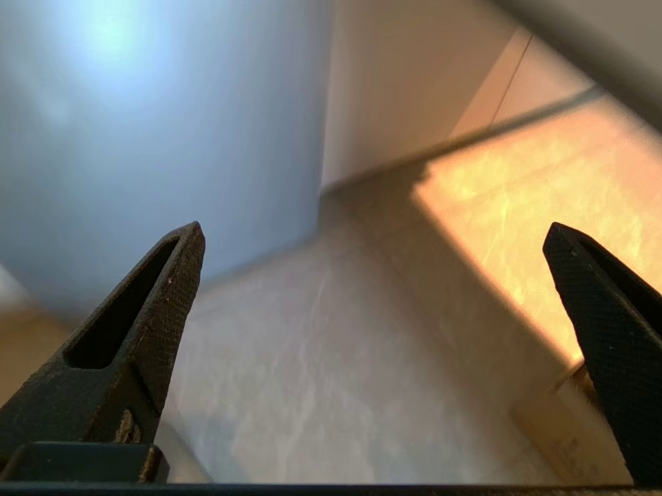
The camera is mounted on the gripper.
range delta the point at (298, 304) minus the point at (469, 446): 16.7 cm.
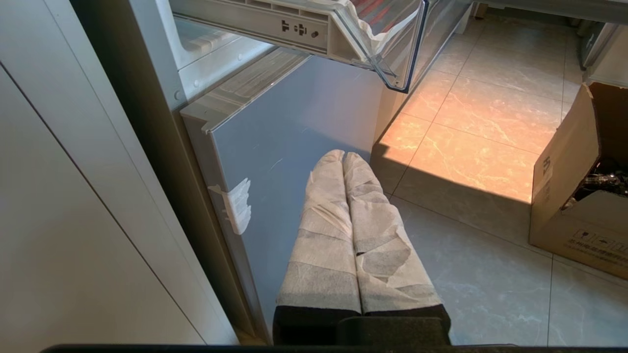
range delta the point at (453, 148) minus the point at (150, 198): 114.7 cm.
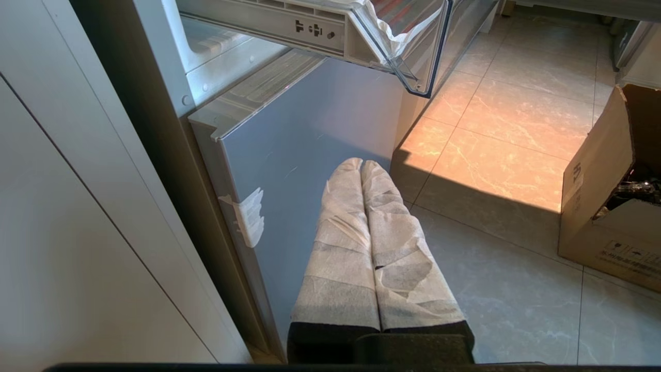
range delta the point at (116, 211) minus the point at (414, 62): 6.5 cm.
